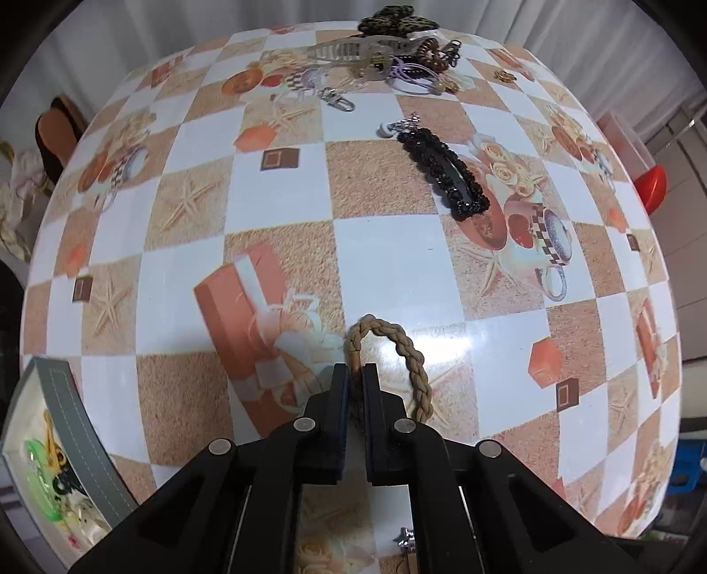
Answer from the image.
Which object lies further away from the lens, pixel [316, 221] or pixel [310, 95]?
Pixel [310, 95].

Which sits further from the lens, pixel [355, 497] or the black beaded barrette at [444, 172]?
The black beaded barrette at [444, 172].

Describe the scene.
A black two-fingered gripper reaches over a table with a checked tan and white covering, holding a braided tan loop. A black beaded accessory lies farther away, and a pile of hair accessories sits near the far edge. An open box with small colorful items is at the lower left.

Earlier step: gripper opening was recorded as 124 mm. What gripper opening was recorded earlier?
The recorded gripper opening was 124 mm.

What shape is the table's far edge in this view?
It looks curved, bowing outward like an arch.

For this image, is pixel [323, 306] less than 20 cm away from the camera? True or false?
True.

